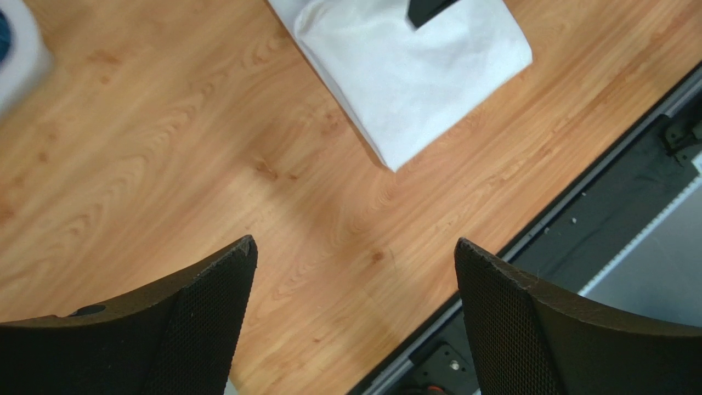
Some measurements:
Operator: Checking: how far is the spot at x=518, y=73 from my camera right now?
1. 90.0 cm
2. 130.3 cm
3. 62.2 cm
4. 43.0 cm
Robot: 4. 43.0 cm
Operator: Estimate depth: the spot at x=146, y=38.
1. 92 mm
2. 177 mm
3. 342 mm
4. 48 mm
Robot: 3. 342 mm
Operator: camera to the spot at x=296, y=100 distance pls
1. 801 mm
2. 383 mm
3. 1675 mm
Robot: 2. 383 mm
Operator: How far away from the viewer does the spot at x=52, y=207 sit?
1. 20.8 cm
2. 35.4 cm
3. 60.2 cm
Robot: 2. 35.4 cm
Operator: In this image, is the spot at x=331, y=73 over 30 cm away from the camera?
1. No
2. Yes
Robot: 2. Yes
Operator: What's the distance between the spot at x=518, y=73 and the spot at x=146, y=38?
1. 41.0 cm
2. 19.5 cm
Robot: 1. 41.0 cm
